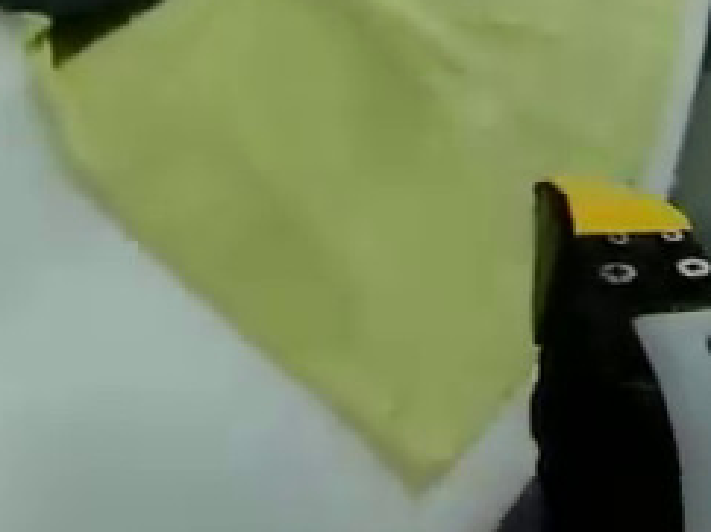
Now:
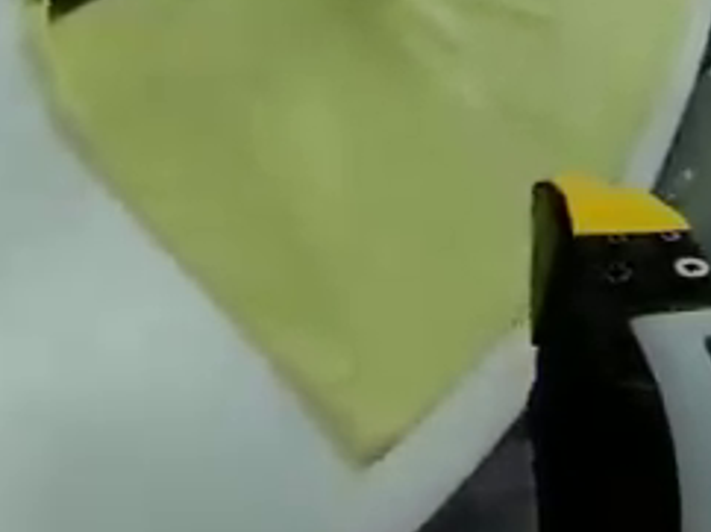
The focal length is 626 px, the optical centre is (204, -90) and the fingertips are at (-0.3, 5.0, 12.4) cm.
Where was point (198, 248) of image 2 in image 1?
[217, 282]
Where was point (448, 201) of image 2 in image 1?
[467, 224]
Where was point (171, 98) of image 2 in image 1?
[184, 138]
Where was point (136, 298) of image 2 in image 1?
[151, 328]
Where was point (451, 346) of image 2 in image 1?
[480, 372]
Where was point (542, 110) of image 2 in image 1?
[551, 127]
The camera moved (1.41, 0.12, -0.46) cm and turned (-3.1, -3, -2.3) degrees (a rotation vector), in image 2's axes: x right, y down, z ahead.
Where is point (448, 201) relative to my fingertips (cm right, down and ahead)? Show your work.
In image 1: (467, 224)
Lens distortion: too large to triangulate
Depth ≈ 20.6 cm
Right of the camera ≈ 9.3 cm
Down from the camera ≈ 11.0 cm
Offset = (right, down, depth) - fingertips = (9.3, 11.0, 20.6) - (-0.3, 5.0, 12.4) = (9.6, 6.0, 8.2) cm
Is that point where the fingertips would close? no
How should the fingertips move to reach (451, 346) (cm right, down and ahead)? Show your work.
In image 1: (480, 372)
Lens distortion: too large to triangulate
Depth ≈ 15.7 cm
Right of the camera ≈ 8.2 cm
Down from the camera ≈ 14.4 cm
Offset = (right, down, depth) - fingertips = (8.2, 14.4, 15.7) - (-0.3, 5.0, 12.4) = (8.5, 9.4, 3.3) cm
Is that point where the fingertips would close? no
